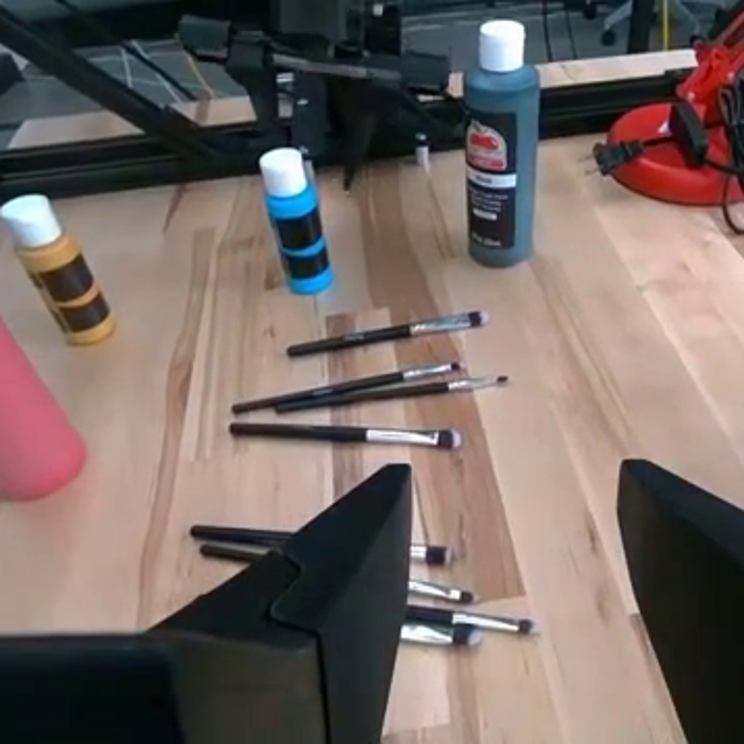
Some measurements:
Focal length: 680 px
Gripper direction (vertical, image) to get away from the dark bottle at x=501, y=82: down.
to get centred horizontally in the frame, the dark bottle at x=501, y=82 needs to go left.
